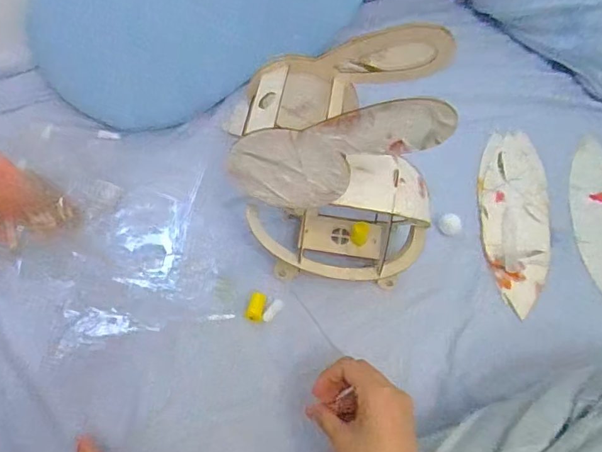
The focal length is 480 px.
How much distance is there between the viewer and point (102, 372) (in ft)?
1.74

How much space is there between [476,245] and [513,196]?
0.10 metres

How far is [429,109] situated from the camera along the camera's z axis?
0.35 metres

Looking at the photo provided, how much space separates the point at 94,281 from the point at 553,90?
760mm

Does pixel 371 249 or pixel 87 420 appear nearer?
pixel 87 420

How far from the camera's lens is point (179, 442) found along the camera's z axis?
49.6 centimetres

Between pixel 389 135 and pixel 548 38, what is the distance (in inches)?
22.39

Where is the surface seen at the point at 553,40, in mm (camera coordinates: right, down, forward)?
(401, -295, 781)

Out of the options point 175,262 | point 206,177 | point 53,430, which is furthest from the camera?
point 206,177

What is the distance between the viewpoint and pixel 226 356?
0.54m

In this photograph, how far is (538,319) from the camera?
0.58 metres

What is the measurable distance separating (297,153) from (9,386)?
0.41 metres

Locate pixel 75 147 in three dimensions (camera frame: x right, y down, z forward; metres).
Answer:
(-0.339, -0.118, 0.712)

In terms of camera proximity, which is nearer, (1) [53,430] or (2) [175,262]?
(1) [53,430]

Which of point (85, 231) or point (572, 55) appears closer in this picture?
point (85, 231)

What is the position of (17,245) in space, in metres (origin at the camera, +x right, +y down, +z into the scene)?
(-0.367, 0.026, 0.609)

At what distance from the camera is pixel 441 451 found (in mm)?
443

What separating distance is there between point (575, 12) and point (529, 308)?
1.569 feet

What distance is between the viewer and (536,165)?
700 millimetres

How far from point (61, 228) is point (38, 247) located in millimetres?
37

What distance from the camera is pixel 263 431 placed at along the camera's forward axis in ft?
1.63

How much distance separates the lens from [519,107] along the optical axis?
2.764 feet

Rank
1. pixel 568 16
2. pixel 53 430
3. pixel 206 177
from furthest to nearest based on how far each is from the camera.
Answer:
pixel 568 16 → pixel 206 177 → pixel 53 430
